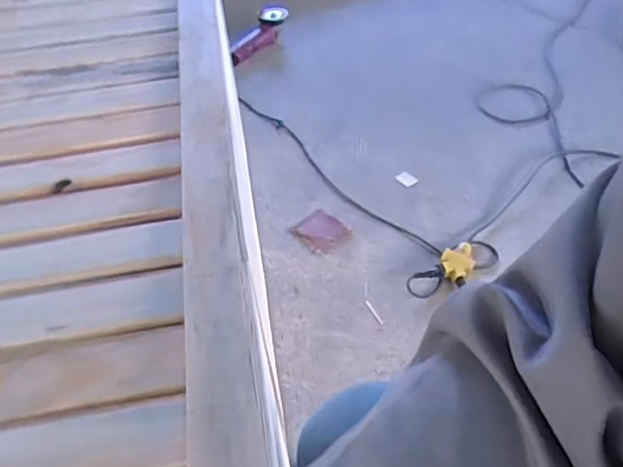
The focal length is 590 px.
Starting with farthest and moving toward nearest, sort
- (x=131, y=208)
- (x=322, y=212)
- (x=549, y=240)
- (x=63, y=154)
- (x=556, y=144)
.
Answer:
(x=556, y=144) → (x=322, y=212) → (x=63, y=154) → (x=131, y=208) → (x=549, y=240)

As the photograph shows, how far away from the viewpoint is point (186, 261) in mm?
607

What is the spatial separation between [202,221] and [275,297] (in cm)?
61.5

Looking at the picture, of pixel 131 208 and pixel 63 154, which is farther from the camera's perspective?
pixel 63 154

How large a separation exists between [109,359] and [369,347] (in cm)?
69.9

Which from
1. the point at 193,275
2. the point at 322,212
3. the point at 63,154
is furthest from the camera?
the point at 322,212

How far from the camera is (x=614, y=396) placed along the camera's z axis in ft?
0.691

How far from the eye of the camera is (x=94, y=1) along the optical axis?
1.054 meters

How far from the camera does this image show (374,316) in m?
1.223

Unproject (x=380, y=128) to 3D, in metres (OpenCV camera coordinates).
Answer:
(0.188, -0.286, 1.604)

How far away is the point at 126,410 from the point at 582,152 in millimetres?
1358

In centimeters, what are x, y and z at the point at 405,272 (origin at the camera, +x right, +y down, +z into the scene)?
(20.5, 8.4, 128.4)

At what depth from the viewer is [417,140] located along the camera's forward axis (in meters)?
1.555

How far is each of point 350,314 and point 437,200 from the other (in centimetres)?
36.5

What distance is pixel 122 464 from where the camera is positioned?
48.8 cm

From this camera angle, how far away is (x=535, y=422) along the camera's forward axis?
0.246 meters

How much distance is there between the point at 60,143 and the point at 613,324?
2.478ft

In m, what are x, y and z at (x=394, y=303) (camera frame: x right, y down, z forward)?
(0.175, 0.147, 1.240)

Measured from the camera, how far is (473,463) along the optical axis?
0.252 metres

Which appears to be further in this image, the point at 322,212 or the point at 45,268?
the point at 322,212

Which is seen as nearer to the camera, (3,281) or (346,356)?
(3,281)

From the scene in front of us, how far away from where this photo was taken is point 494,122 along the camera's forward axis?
1.579 m

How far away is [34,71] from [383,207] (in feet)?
2.632
